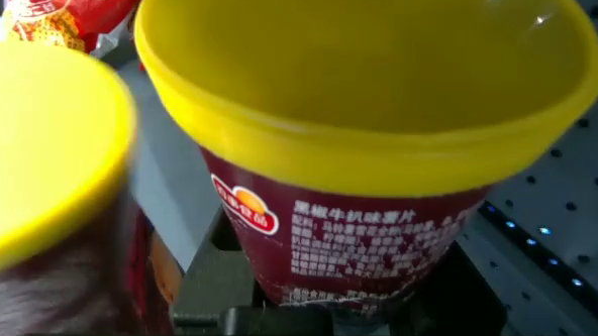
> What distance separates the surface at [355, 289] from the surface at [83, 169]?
~0.063 m
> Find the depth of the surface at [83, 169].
Roughly 0.071 m.
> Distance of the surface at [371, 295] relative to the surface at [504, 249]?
About 0.208 m.
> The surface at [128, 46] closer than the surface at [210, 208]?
No.
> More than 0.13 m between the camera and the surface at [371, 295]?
No.
